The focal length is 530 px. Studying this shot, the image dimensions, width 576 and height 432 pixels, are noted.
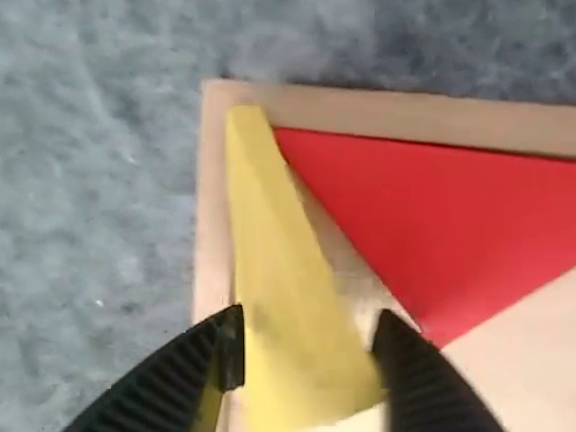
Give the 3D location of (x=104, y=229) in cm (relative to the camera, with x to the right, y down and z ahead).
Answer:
(-5.3, 0.4, 15.1)

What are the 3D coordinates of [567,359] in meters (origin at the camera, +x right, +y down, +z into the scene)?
(0.073, 0.037, 0.140)

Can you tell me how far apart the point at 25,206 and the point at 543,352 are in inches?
5.88

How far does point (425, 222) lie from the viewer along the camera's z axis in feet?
0.429

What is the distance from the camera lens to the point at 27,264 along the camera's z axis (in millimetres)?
160

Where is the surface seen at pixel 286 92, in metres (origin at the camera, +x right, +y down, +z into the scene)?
(0.000, -0.030, 0.130)

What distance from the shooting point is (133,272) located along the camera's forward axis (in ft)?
0.506

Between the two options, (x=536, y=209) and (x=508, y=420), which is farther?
(x=508, y=420)

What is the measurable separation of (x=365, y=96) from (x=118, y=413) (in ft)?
0.286

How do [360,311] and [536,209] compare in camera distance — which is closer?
[536,209]

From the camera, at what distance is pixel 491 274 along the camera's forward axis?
0.131m

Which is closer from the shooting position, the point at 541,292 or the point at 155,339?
the point at 541,292

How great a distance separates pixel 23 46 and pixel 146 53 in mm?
34

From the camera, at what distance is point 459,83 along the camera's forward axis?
0.408ft

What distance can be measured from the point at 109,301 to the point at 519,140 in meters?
0.121

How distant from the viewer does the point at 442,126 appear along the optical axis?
0.127 meters

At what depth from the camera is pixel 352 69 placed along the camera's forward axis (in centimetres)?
12.7

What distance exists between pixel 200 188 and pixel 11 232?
6.3 cm

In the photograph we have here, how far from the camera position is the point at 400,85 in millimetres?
126

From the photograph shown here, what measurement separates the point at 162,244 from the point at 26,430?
0.095 metres

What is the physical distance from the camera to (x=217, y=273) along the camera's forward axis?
0.143 metres
